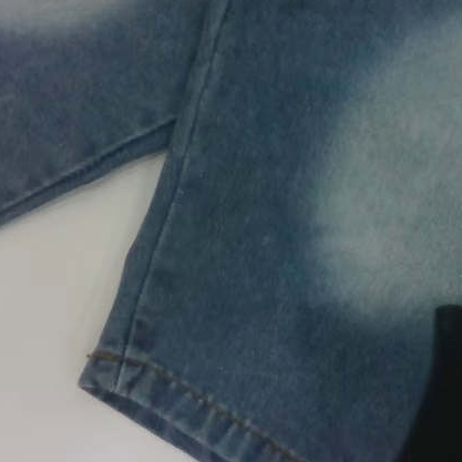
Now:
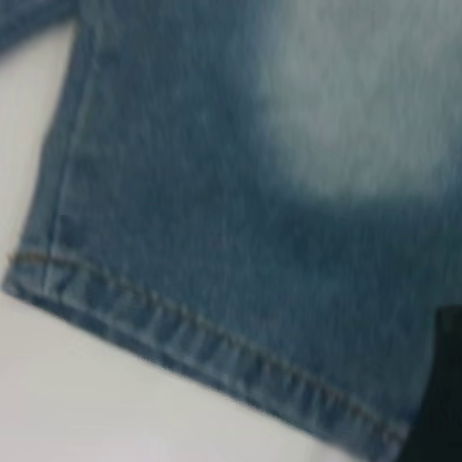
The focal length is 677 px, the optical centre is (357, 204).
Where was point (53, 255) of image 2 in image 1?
[127, 356]
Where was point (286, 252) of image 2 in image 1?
[329, 362]
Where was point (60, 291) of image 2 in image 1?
[129, 389]
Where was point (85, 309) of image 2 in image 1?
[149, 407]
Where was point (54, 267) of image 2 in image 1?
[127, 367]
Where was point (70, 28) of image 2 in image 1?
[162, 159]
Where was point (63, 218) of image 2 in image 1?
[138, 323]
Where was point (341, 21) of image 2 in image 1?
[388, 165]
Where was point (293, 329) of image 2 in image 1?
[331, 435]
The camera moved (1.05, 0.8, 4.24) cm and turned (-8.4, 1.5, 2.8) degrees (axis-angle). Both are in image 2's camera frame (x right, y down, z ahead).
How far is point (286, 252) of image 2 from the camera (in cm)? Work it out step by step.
Same point in image 1: (329, 362)
Lens distortion: small
Corrected for the turn = (329, 362) rotated by (8.4, -1.5, -2.8) degrees = (317, 262)
Parallax in x = 317 - 286 = 31 px
Pixels from centre = 317 - 357 = -40 px
Depth = (focal length * move right - pixels from centre * move ahead) / parallax = (677 * 1.05 - (-40) * 4.24) / 31 = (710.85 - (-169.6)) / 31 = 880.45 / 31 = 28.4 cm
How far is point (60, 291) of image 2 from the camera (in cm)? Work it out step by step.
Same point in image 1: (129, 389)
Lens distortion: small
Corrected for the turn = (129, 389) rotated by (8.4, -1.5, -2.8) degrees = (123, 298)
Parallax in x = 123 - 60 = 63 px
Pixels from centre = 123 - 357 = -234 px
Depth = (focal length * move right - pixels from centre * move ahead) / parallax = (677 * 1.05 - (-234) * 4.24) / 63 = (710.85 - (-992.16)) / 63 = 1703.01 / 63 = 27.0 cm
